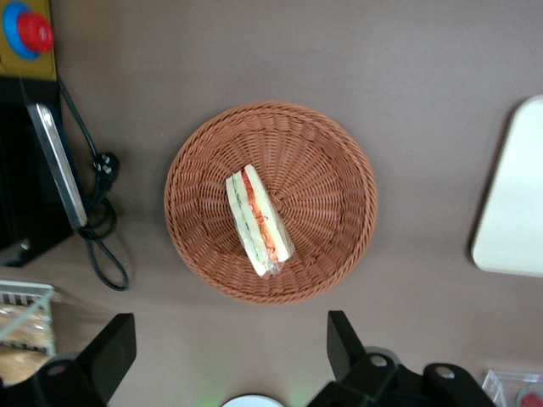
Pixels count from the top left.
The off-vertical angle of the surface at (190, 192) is 33°.
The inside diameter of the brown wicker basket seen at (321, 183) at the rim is 27.5 cm.
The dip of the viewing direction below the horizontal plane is 73°.
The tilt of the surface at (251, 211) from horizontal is 43°.
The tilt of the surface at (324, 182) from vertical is 79°.
